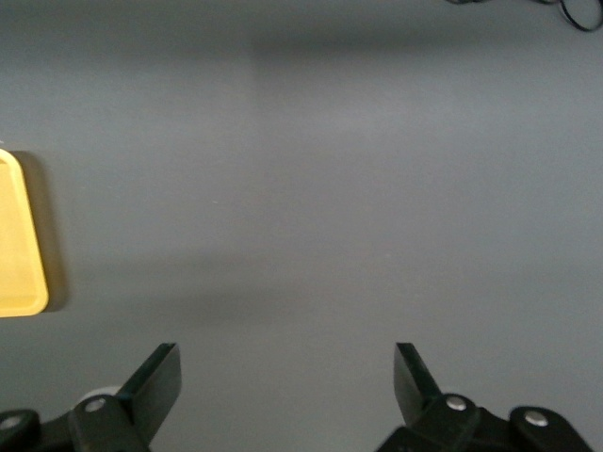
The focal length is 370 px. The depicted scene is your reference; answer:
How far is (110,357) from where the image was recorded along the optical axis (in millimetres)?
633

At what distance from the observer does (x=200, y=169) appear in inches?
22.33

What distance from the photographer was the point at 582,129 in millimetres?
561

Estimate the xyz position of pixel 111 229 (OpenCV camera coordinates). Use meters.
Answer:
(-0.311, 0.003, 0.586)

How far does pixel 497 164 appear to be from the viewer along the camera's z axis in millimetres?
570

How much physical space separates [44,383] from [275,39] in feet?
2.310

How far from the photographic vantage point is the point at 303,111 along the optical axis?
1.805ft

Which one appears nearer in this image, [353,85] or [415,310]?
[353,85]

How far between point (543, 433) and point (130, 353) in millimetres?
674

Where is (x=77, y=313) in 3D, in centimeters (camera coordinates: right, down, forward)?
(-38.6, 14.6, 61.6)

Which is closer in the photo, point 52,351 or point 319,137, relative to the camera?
point 319,137

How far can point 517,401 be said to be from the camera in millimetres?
661

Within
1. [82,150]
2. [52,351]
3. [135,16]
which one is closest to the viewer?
[135,16]

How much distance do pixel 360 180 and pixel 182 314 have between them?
37.3 centimetres

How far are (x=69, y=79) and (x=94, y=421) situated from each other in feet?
1.952

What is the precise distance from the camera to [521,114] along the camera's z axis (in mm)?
555

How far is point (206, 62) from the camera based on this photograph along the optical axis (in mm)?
535

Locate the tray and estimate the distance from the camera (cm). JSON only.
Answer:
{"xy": [19, 244], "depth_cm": 58.9}
